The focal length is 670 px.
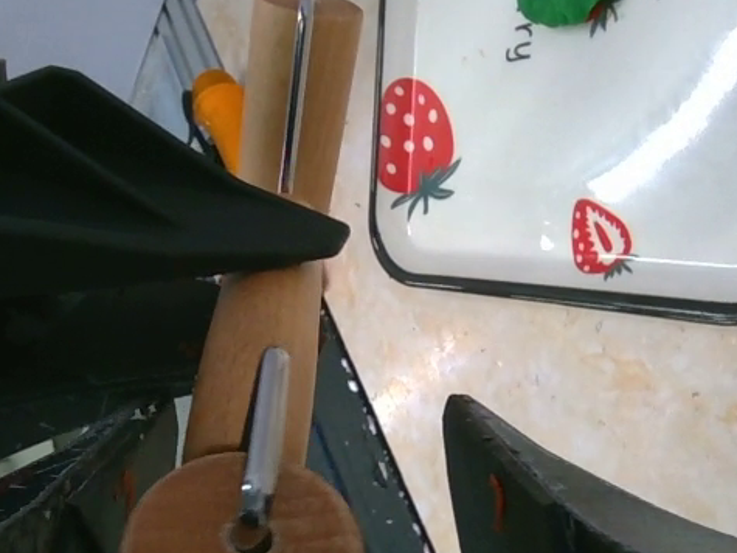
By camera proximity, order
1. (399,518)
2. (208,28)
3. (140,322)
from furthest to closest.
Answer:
(208,28) > (399,518) > (140,322)

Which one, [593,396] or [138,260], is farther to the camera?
[593,396]

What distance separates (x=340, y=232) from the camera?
0.499ft

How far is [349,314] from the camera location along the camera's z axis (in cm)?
48.7

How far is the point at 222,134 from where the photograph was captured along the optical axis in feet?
1.85

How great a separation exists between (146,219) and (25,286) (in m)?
0.03

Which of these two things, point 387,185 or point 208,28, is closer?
point 387,185

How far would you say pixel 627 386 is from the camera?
0.32 metres

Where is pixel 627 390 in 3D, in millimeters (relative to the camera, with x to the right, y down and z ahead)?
(121, 54, 321)

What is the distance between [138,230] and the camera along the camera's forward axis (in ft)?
0.43

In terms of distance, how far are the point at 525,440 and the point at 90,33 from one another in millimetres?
764

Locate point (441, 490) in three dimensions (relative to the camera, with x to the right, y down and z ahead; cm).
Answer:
(4.5, 13.3, 41.5)

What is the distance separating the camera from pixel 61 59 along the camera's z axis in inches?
29.20

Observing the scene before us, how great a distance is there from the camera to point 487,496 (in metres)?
0.11

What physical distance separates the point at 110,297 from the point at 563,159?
25.4 cm

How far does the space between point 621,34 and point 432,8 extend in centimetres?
13.5

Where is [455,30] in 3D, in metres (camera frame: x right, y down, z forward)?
(0.050, -0.144, 0.405)

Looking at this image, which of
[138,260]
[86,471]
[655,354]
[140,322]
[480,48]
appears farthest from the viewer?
[480,48]

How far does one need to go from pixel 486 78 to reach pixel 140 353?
29.5 centimetres

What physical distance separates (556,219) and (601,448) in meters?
0.12

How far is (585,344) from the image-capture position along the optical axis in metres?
0.34

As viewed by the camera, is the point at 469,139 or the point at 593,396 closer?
the point at 593,396

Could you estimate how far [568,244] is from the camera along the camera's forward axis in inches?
13.54
